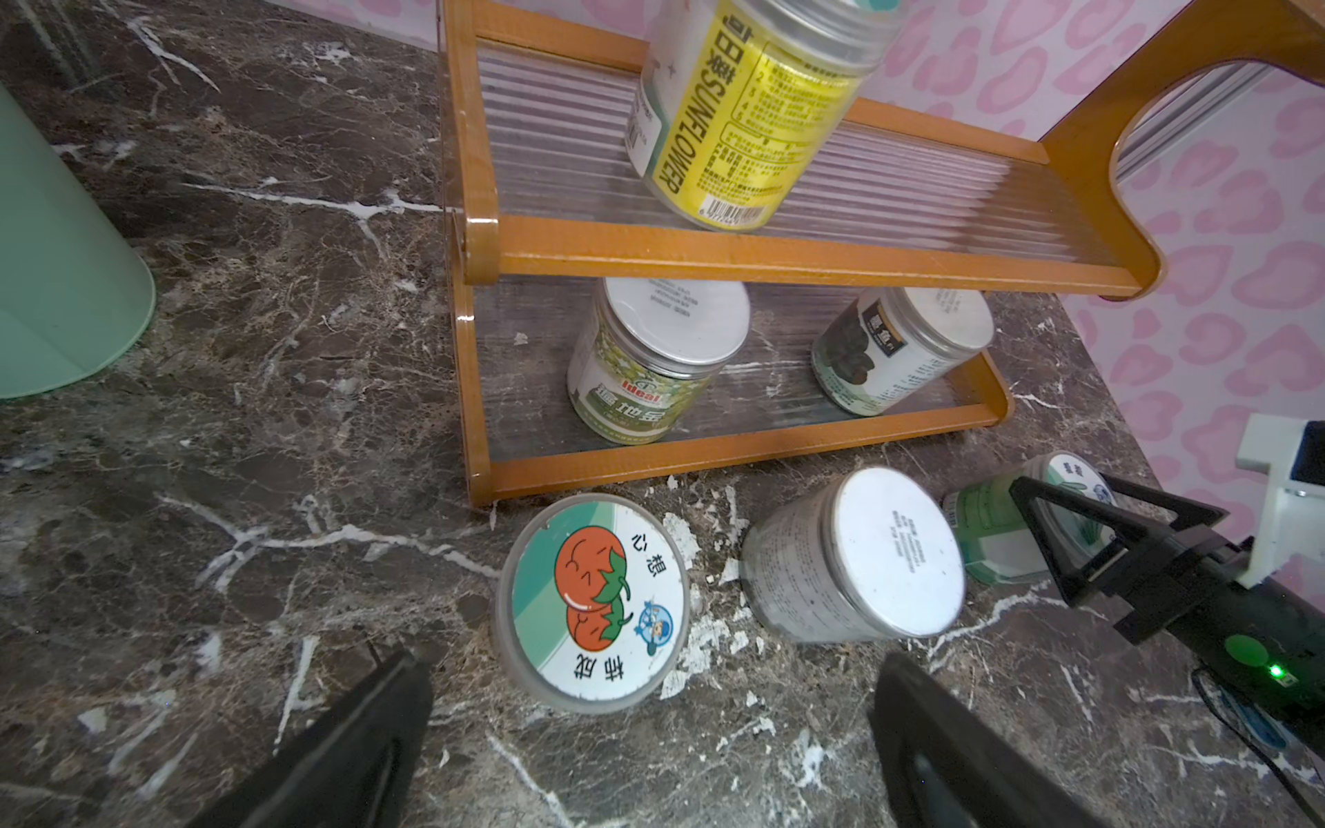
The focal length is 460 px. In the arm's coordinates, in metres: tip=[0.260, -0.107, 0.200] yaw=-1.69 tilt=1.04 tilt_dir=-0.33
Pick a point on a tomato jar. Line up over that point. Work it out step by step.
Tomato jar: pixel (591, 608)
Going straight down, the gripper lands at: (560, 689)
Gap right in the picture ≈ 0.010 m
Gap up in the picture ≈ 0.027 m
Picture right, in the arm's axes = (cos(yaw), sin(yaw)) = (cos(-1.69), sin(-1.69)) = (-0.119, -0.993)
Picture up, in the arm's axes = (-sin(yaw), cos(yaw)) = (0.993, -0.119)
Move = gap right * picture right + gap up * picture up = 0.010 * (-0.119, -0.993) + 0.027 * (0.993, -0.119) = (0.026, -0.013) m
Target = tip + move = (0.260, -0.107) + (0.026, -0.013) = (0.286, -0.120) m
Length of the move = sqrt(0.026^2 + (-0.013)^2) = 0.029 m
Lined up before moving (within 0.02 m)? 0.029 >= 0.02, so no
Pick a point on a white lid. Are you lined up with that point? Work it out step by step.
White lid: pixel (687, 320)
Going straight down, the gripper lands at: (560, 689)
Gap right in the picture ≈ 0.044 m
Gap up in the picture ≈ 0.152 m
Picture right, in the arm's axes = (cos(yaw), sin(yaw)) = (cos(-1.69), sin(-1.69)) = (-0.119, -0.993)
Picture up, in the arm's axes = (-sin(yaw), cos(yaw)) = (0.993, -0.119)
Move = gap right * picture right + gap up * picture up = 0.044 * (-0.119, -0.993) + 0.152 * (0.993, -0.119) = (0.146, -0.062) m
Target = tip + move = (0.260, -0.107) + (0.146, -0.062) = (0.406, -0.169) m
Length of the move = sqrt(0.146^2 + (-0.062)^2) = 0.159 m
Lined up (within 0.02 m)? 0.159 >= 0.02, so no
